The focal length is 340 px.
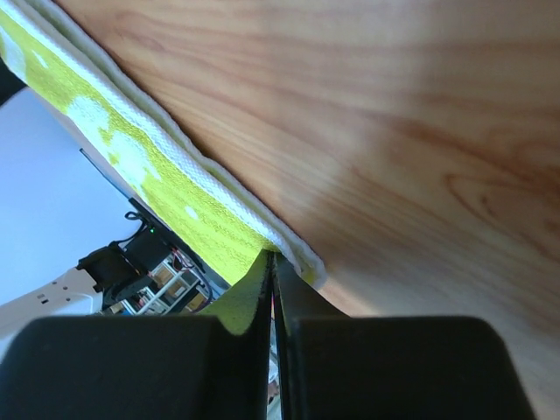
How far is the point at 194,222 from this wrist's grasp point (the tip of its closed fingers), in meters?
0.052

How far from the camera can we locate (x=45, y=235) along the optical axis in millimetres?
756

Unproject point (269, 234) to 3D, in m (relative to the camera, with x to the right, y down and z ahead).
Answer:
(-0.002, 0.009, 0.119)

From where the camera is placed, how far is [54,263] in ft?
2.626

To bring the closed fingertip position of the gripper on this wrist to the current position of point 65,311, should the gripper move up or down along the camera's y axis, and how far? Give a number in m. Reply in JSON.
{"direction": "down", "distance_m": 0.123}

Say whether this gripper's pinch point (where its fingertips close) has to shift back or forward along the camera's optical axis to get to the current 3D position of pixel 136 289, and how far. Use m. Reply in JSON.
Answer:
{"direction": "forward", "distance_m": 0.406}

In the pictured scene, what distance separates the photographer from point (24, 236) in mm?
724

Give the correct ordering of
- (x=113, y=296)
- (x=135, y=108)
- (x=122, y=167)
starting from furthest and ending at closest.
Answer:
(x=113, y=296)
(x=122, y=167)
(x=135, y=108)

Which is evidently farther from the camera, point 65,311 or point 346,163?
point 65,311

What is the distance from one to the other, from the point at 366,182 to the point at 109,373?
0.179ft

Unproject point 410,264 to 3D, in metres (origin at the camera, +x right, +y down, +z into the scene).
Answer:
(0.032, 0.013, 0.080)

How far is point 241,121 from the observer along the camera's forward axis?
0.089 metres

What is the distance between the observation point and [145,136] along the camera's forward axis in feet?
0.405

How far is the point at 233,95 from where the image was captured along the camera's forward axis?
8.2 centimetres

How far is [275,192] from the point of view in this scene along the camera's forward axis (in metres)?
0.108

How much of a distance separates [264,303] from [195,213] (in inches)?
3.32

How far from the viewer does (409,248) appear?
0.248ft

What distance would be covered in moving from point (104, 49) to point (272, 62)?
0.302 feet

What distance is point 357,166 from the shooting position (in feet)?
0.219

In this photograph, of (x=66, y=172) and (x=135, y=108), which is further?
(x=66, y=172)

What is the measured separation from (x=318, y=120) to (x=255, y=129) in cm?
2.5

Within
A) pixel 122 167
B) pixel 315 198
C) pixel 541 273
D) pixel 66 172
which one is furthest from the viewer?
pixel 66 172

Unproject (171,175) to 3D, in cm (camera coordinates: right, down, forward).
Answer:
(-4.4, -1.4, 14.1)

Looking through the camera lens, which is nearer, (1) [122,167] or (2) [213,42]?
(2) [213,42]

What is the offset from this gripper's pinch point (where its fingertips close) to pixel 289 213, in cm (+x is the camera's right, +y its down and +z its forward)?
(0.5, -1.9, -3.7)

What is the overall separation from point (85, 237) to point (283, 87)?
0.904 metres
